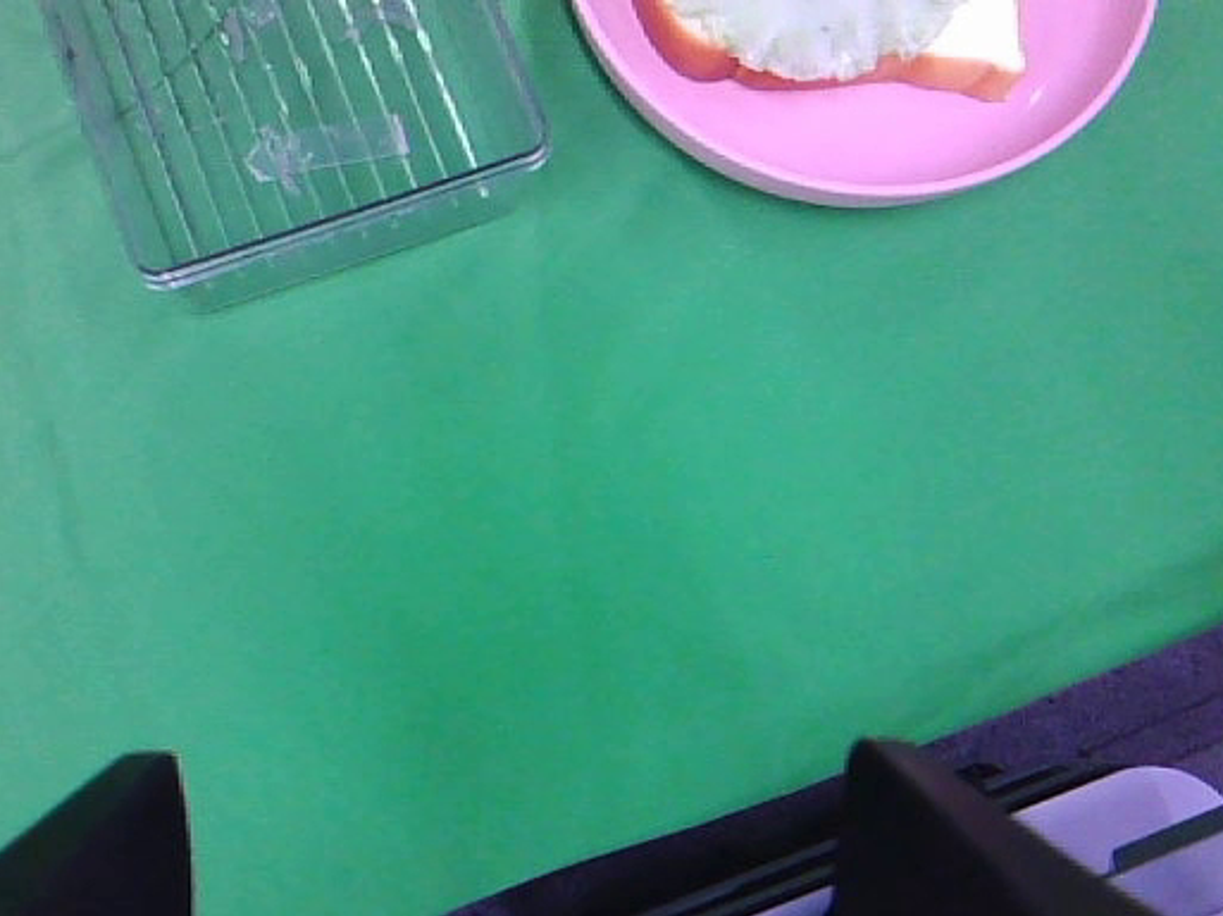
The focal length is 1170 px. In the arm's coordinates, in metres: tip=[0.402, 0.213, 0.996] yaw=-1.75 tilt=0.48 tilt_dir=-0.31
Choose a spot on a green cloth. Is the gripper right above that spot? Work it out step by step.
Green cloth: at (506, 549)
Going straight down, the gripper lands at: (435, 704)
Error right in the image ≈ 0.022 m
Error up in the image ≈ 0.051 m
Image right, in the arm's axes = (cos(yaw), sin(yaw)) = (cos(-1.75), sin(-1.75)) = (-0.178, -0.984)
Image up, in the arm's axes = (-sin(yaw), cos(yaw)) = (0.984, -0.178)
Move = error right · image right + error up · image up = 0.022 · (-0.178, -0.984) + 0.051 · (0.984, -0.178) = (0.046, -0.031) m
Target = tip + move = (0.402, 0.213) + (0.046, -0.031) = (0.448, 0.182) m
Length of the move = √(0.046² + (-0.031)²) = 0.055 m
Lined up (within 0.02 m)? 0.055 ≥ 0.02, so no
